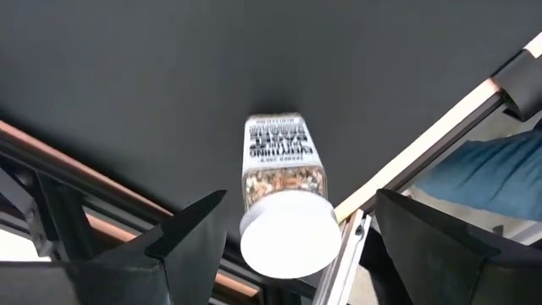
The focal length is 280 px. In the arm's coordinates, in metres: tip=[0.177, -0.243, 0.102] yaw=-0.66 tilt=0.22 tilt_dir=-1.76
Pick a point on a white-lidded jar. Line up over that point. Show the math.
White-lidded jar: pixel (290, 232)
Spot straight below the gripper: (290, 173)
Error right in the image ≈ -0.002 m
Error up in the image ≈ -0.017 m
Image right, in the arm's axes = (cos(yaw), sin(yaw)) = (cos(-0.66), sin(-0.66)) = (0.790, -0.613)
Image up, in the arm's axes = (-sin(yaw), cos(yaw)) = (0.613, 0.790)
Move = error right * image right + error up * image up = -0.002 * (0.790, -0.613) + (-0.017) * (0.613, 0.790) = (-0.012, -0.012) m
Target = tip + move = (0.177, -0.243) + (-0.012, -0.012) = (0.165, -0.255) m
Distance to move = sqrt((-0.012)^2 + (-0.012)^2) = 0.017 m
Lined up to begin with (within 0.02 m)? 0.017 < 0.02, so yes
